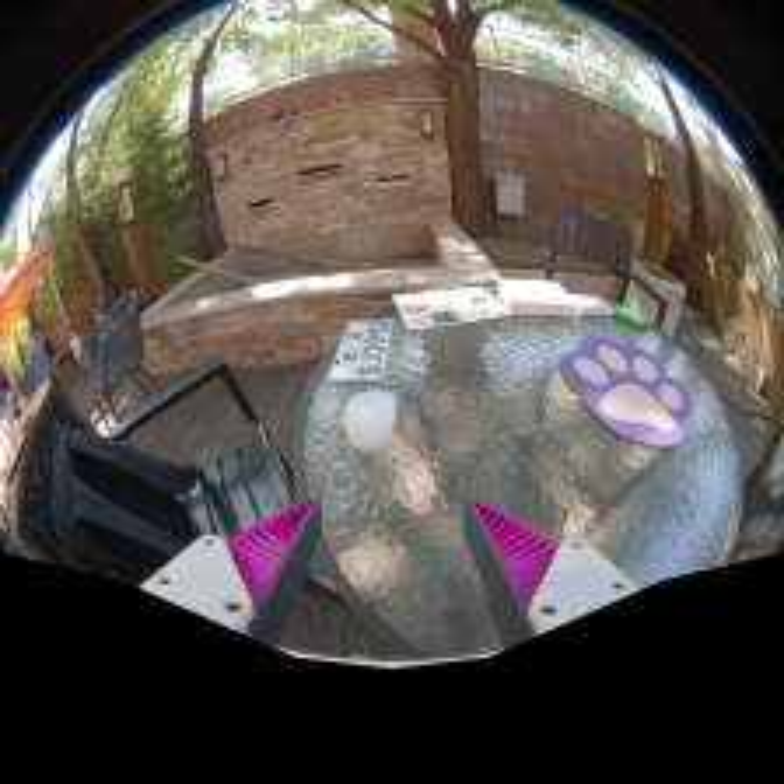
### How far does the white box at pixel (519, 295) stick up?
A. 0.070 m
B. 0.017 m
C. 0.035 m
C

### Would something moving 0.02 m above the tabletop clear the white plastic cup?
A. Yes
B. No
B

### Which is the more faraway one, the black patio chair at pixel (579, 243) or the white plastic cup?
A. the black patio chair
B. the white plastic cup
A

